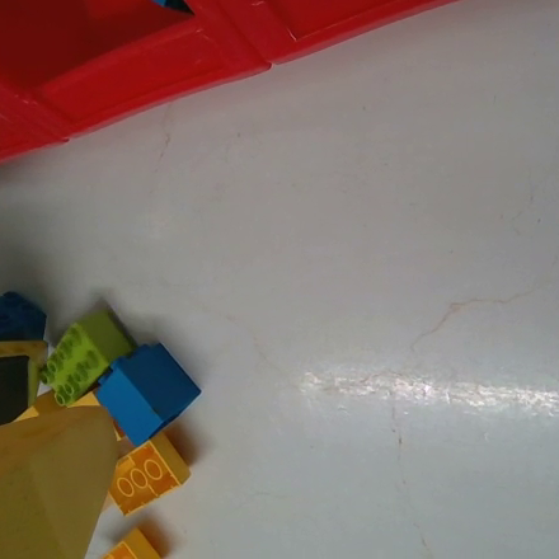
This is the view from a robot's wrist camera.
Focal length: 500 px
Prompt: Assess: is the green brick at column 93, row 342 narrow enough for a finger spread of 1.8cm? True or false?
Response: False

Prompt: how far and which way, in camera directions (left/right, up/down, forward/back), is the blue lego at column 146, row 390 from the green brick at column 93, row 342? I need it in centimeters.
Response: Right 3.7cm / down 2.3cm / back 1.6cm

